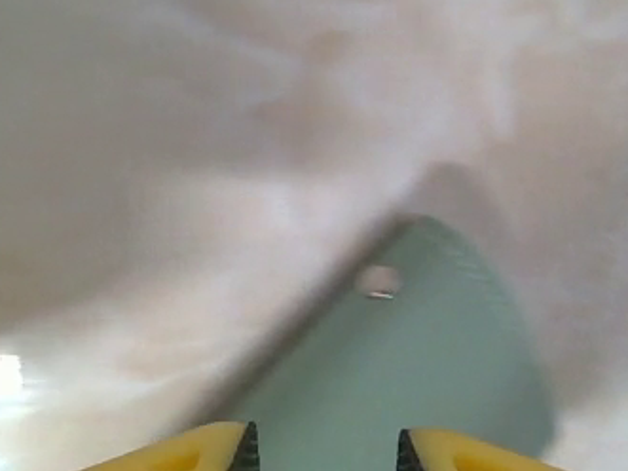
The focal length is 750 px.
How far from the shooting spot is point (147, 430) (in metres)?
0.122

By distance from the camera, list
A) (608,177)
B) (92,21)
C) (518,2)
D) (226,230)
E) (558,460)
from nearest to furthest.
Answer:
(92,21), (226,230), (518,2), (608,177), (558,460)

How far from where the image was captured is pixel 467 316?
0.153m

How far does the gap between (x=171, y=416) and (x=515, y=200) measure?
0.280ft

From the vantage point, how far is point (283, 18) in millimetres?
105

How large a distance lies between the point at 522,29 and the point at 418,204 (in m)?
0.039

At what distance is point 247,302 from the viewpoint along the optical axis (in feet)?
0.407

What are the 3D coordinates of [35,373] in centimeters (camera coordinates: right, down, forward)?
(-3.8, 1.9, 10.4)

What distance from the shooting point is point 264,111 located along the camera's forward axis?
110 mm

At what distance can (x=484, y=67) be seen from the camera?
0.137 m

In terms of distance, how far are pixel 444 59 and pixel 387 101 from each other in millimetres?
14

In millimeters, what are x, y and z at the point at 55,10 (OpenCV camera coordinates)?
(-30, -26, 85)

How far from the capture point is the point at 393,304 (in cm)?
14.0

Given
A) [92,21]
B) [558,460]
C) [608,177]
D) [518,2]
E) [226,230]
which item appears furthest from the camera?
[558,460]

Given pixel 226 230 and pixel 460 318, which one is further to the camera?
pixel 460 318

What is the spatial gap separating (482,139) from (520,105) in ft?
0.038

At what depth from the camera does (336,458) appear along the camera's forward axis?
141 millimetres

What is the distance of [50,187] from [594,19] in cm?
11.6

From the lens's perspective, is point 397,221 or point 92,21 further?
point 397,221

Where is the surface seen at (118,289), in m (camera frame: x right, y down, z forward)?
(-0.028, 0.008, 0.107)

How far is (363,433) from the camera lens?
14.3cm

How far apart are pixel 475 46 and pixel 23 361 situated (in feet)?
0.298

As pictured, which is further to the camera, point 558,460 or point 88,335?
point 558,460
